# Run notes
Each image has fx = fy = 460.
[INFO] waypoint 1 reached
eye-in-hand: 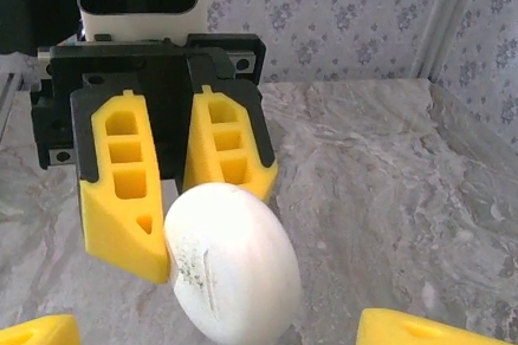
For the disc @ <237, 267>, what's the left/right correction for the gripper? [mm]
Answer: right: 5
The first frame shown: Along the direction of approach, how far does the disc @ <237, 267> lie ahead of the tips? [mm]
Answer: 24
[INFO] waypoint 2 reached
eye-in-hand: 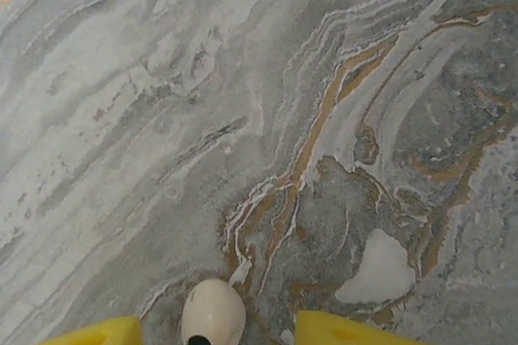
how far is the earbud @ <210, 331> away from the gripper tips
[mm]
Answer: 10
